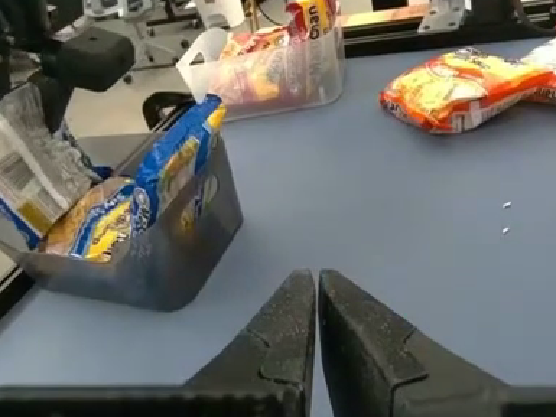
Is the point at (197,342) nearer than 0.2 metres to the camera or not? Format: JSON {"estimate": false}
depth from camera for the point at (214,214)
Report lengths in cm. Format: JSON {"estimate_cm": 37.8}
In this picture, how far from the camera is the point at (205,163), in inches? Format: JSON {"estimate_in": 14.0}
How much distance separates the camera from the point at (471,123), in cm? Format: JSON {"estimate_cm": 42.5}
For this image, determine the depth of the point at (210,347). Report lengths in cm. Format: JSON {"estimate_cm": 32.2}
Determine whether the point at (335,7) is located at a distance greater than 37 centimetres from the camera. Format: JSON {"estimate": true}
